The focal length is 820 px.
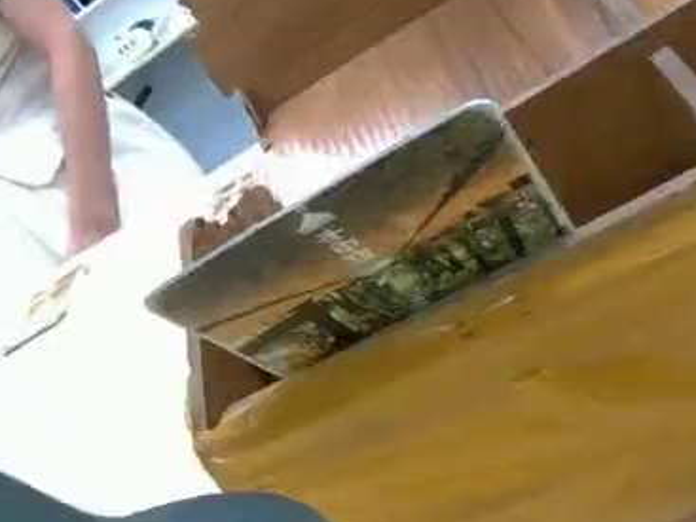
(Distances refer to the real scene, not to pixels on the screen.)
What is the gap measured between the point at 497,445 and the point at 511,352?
0.02 meters

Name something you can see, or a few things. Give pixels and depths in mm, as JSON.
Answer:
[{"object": "leaning card", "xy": [361, 242], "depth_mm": 113}]

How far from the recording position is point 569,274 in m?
0.12

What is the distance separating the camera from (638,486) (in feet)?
0.46

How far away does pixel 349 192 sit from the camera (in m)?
0.10

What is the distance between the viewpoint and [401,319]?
0.13m

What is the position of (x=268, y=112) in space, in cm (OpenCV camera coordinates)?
(-2.7, -4.9, 26.6)

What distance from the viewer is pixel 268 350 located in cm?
12.9

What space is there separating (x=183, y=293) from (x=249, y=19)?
0.532 ft

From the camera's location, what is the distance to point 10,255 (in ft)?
1.98

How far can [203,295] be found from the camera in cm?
11.4

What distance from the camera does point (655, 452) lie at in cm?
13.7

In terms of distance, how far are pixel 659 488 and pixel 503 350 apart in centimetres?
4.0

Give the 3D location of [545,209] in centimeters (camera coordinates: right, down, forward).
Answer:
(2.8, -0.7, 11.8)

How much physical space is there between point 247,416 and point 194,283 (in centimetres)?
3.4
